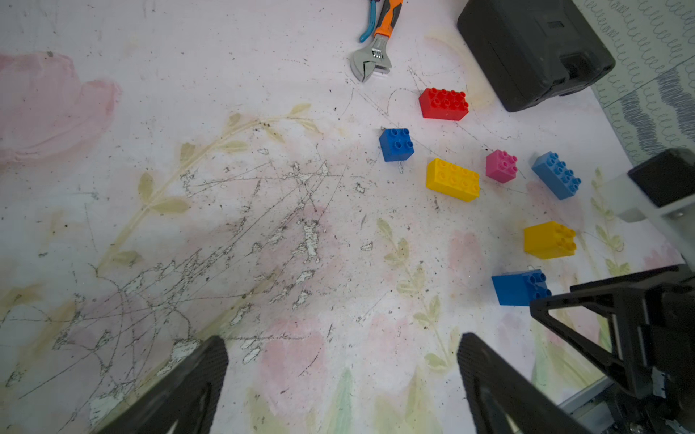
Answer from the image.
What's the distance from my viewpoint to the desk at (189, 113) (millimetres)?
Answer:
Approximately 248 millimetres.
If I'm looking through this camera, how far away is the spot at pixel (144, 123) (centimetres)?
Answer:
Approximately 23.2 centimetres.
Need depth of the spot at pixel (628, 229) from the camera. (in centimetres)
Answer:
Approximately 40.4 centimetres.
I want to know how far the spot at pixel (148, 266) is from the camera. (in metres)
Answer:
Approximately 0.201 metres.
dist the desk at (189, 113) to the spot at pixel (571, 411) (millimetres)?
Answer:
Approximately 516 millimetres.
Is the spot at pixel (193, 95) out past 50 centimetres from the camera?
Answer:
No.
